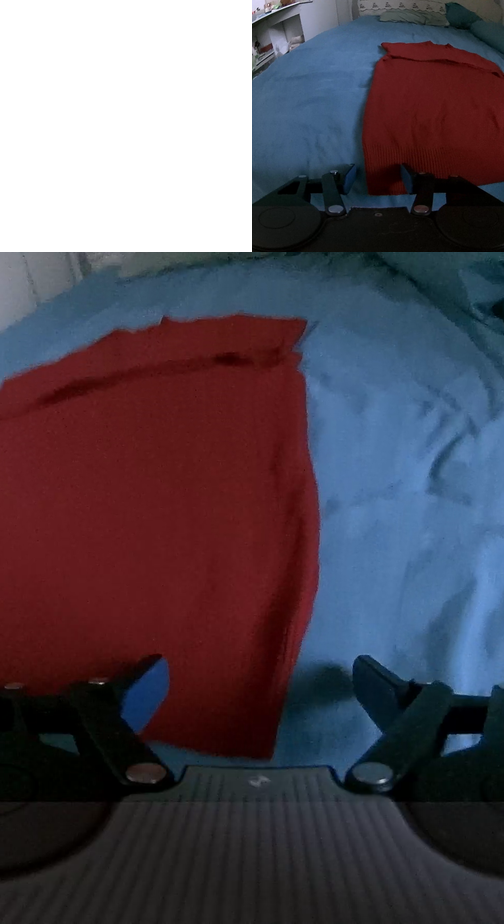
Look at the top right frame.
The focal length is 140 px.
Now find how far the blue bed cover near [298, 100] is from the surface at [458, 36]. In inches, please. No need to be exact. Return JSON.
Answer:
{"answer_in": 42}
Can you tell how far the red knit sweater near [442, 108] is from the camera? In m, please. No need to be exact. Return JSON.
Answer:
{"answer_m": 0.22}
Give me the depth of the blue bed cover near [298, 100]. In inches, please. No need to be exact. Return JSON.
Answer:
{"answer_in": 11}
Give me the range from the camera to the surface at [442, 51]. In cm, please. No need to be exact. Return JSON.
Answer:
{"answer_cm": 45}
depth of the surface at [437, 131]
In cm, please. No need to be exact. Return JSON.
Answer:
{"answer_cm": 18}
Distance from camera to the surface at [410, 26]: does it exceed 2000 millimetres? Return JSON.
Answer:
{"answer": false}
